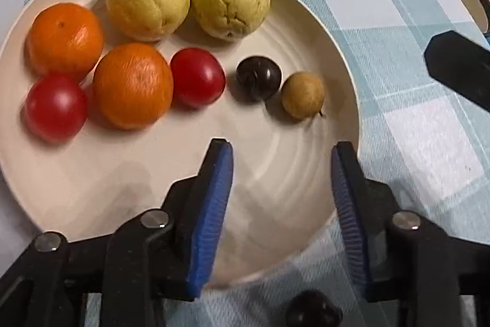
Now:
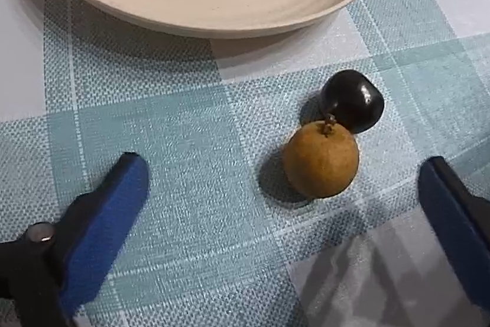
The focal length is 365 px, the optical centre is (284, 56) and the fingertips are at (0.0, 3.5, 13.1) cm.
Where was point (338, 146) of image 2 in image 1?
out of view
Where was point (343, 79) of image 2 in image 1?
[307, 299]
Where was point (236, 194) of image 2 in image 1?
out of view
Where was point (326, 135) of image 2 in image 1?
out of view
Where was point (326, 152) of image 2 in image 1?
out of view
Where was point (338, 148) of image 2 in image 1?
out of view
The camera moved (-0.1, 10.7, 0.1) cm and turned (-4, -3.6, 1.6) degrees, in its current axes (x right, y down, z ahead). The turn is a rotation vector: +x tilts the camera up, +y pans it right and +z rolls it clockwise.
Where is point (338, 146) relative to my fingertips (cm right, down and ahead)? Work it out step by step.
Same point in image 1: out of view, so can't triangulate
Depth by eye ~ 13.7 cm
Right of the camera = (x - centre x) * depth / focal length = (338 - 284) * 13.7 / 365 = 2.0 cm
Down from the camera = (y - centre y) * depth / focal length = (146 - 56) * 13.7 / 365 = 3.4 cm
Offset = (right, down, depth) - fingertips = (2.0, 3.4, 13.7) - (0.0, 3.5, 13.1) = (2.0, -0.1, 0.6) cm
Between the fingers? maybe
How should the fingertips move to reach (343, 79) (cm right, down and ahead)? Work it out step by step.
Same point in image 1: (307, 299)
Lens distortion: too large to triangulate
Depth by eye ~ 16.5 cm
Right of the camera = (x - centre x) * depth / focal length = (343 - 284) * 16.5 / 365 = 2.7 cm
Down from the camera = (y - centre y) * depth / focal length = (79 - 56) * 16.5 / 365 = 1.0 cm
Offset = (right, down, depth) - fingertips = (2.7, 1.0, 16.5) - (0.0, 3.5, 13.1) = (2.7, -2.5, 3.4) cm
Between the fingers? no
